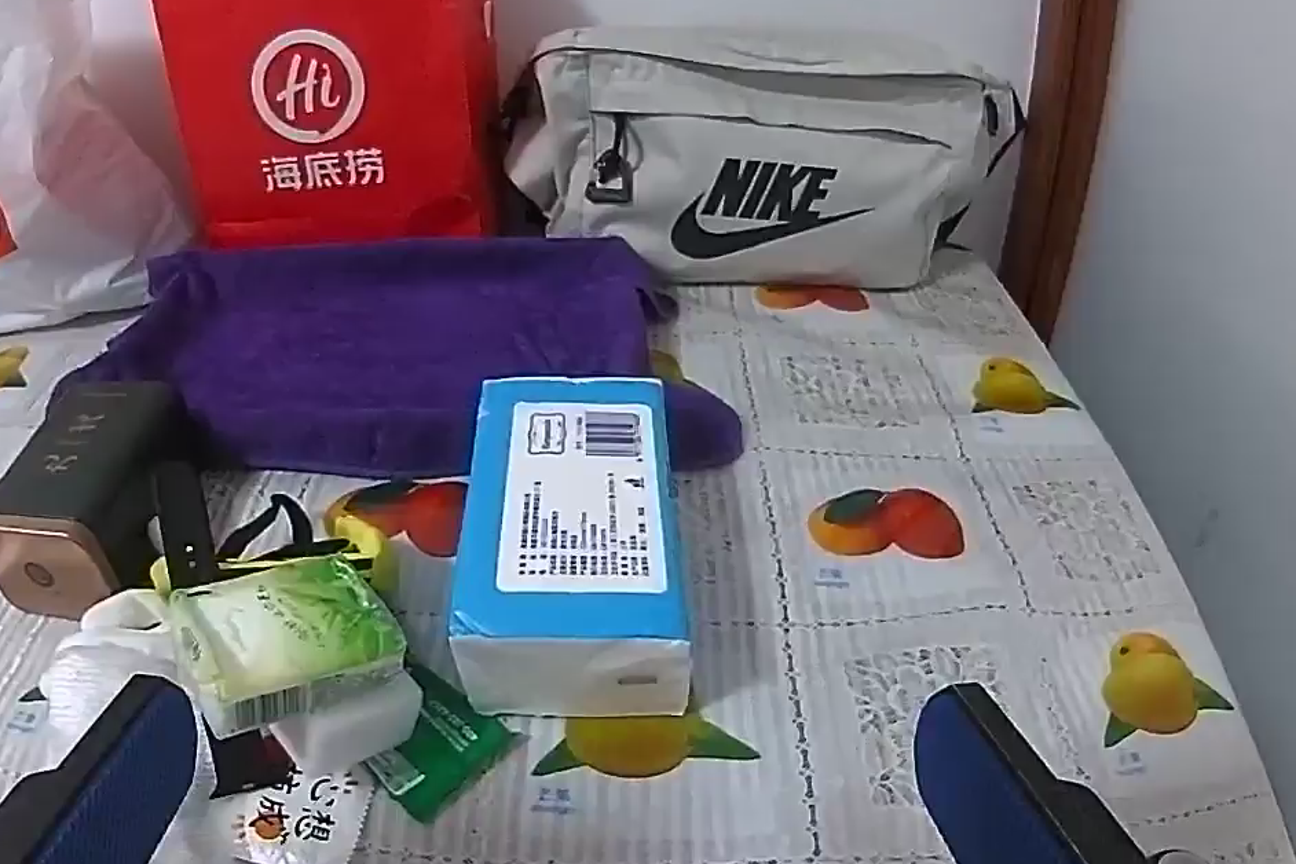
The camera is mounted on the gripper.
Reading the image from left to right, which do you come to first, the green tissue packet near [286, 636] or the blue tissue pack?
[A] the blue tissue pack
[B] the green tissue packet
B
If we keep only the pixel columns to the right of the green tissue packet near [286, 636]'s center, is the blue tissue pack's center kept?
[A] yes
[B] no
A
